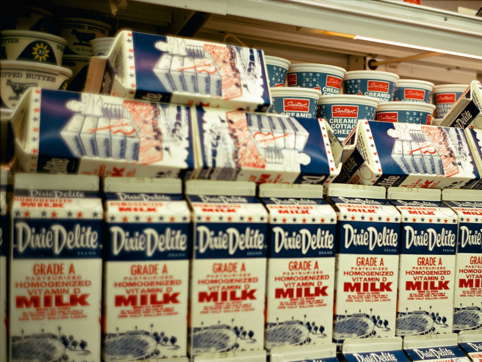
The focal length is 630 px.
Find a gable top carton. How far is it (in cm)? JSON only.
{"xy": [102, 135], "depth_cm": 77.5}
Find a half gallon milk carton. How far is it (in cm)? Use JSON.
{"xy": [55, 270], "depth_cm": 74.9}
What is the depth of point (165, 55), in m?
0.829
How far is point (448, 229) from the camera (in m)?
0.944
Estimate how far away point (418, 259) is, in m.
0.928
